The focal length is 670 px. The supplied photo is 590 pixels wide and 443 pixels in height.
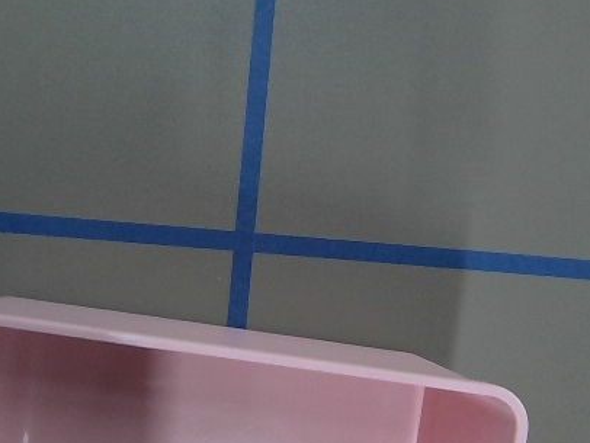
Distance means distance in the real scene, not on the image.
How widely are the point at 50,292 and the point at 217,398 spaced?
0.101 metres

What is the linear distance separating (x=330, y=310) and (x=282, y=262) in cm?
3.5

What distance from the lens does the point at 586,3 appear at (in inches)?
13.84

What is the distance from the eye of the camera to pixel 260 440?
1.119 feet

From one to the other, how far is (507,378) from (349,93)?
168mm

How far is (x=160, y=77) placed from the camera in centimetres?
34.1

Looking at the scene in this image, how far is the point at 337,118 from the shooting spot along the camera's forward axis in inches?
13.59

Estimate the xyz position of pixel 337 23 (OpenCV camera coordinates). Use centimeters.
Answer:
(2.2, -10.0, 34.5)

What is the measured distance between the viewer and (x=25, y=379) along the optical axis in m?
0.335

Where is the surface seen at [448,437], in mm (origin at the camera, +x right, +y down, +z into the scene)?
(70, 99, 308)

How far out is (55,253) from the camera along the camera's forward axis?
339mm

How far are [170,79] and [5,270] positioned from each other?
0.129 meters

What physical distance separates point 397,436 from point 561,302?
110 mm

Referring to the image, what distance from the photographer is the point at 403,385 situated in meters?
0.344

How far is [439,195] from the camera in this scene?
13.69 inches

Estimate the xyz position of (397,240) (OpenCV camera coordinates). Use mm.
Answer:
(53, 10, 347)

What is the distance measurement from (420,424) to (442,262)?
8.4 centimetres

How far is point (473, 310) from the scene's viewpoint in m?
0.349
